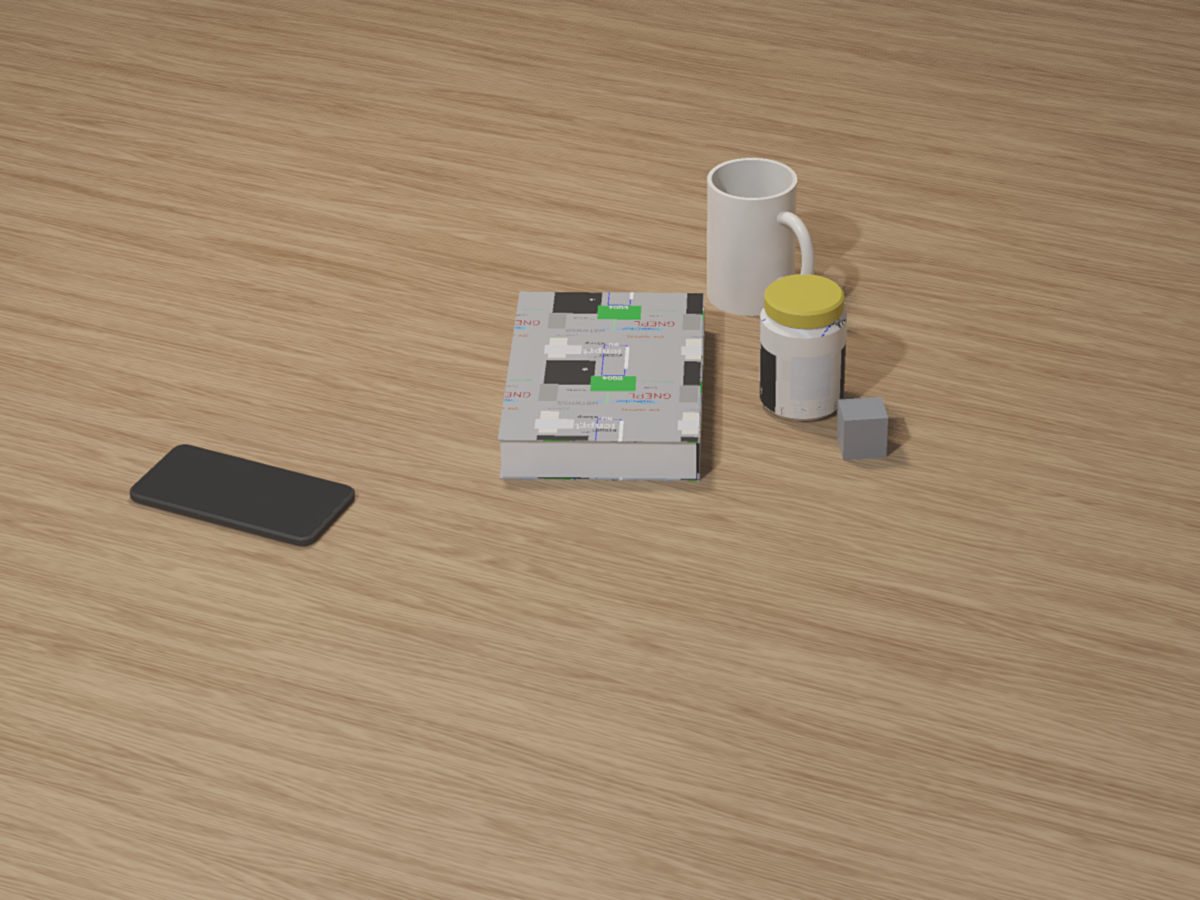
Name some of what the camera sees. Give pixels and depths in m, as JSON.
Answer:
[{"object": "phone", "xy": [243, 494], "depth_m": 1.958}, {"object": "jar", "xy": [802, 347], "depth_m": 1.997}]

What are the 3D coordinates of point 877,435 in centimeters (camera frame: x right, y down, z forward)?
(20.2, -1.1, 198.5)

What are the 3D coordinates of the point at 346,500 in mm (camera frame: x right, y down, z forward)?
(-182, 36, 1950)

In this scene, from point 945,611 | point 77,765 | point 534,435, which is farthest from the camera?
point 534,435

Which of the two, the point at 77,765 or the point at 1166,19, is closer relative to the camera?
the point at 77,765

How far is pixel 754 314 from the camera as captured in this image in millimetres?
2169

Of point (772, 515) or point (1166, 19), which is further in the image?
point (1166, 19)

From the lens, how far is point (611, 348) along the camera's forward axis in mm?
2066

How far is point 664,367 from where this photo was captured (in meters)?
2.04

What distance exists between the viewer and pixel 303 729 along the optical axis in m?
1.75

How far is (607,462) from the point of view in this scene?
6.471 feet

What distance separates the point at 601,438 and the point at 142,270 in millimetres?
497

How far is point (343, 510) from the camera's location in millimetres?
1947

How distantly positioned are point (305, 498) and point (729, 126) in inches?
26.74

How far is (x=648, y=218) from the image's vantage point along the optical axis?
2.31 m

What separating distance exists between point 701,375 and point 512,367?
0.14 meters

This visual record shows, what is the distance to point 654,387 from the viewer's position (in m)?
2.02

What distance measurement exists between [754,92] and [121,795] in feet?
3.51
